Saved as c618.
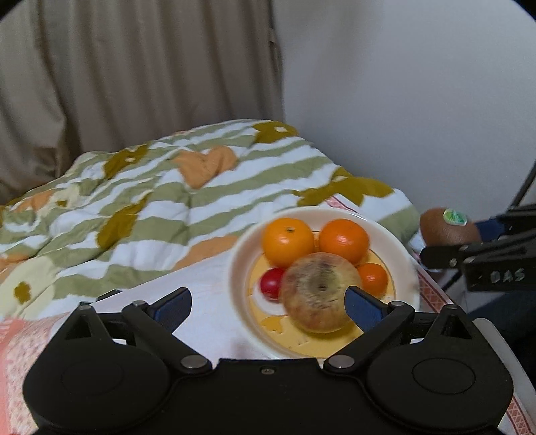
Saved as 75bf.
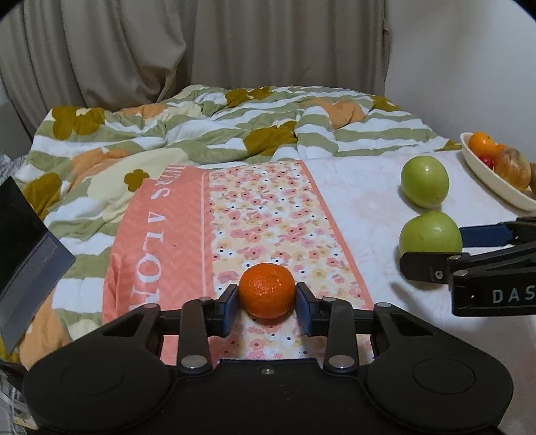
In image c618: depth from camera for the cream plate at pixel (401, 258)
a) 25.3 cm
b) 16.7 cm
a
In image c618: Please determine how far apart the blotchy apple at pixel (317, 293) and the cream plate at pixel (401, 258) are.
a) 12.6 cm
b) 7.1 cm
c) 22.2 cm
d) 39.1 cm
a
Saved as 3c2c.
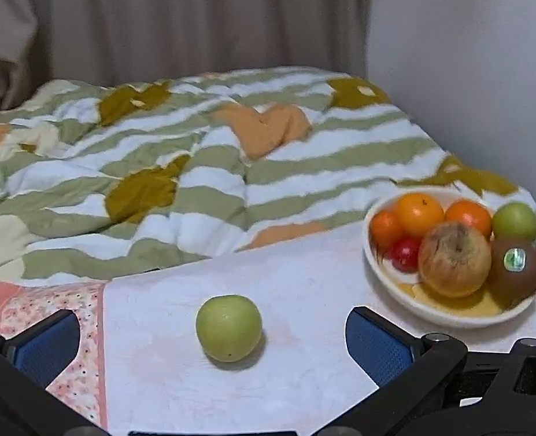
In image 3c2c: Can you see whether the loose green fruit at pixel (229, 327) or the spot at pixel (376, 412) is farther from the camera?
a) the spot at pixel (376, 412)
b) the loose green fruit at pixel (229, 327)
b
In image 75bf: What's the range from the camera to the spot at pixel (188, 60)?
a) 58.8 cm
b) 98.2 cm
b
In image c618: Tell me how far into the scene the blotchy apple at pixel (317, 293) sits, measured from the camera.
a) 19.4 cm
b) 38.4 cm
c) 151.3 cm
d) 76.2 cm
a
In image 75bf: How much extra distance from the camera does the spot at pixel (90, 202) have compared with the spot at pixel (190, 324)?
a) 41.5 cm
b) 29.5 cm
a
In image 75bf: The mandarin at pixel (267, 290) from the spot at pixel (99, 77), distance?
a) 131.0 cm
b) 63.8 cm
a
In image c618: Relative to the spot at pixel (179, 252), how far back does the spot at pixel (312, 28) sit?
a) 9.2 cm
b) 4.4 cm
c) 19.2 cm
c
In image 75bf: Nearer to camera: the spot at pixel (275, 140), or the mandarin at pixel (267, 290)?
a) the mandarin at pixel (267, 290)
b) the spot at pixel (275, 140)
a
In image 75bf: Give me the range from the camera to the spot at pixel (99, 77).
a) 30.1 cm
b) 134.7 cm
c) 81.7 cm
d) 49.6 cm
c
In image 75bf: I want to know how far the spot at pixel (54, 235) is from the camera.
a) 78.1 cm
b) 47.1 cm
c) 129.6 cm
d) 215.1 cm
b
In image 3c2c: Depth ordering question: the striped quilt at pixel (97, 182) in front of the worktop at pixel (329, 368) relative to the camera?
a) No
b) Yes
a
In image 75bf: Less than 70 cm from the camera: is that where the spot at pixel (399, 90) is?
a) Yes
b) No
b
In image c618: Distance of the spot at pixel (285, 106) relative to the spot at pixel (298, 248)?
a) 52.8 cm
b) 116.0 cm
b
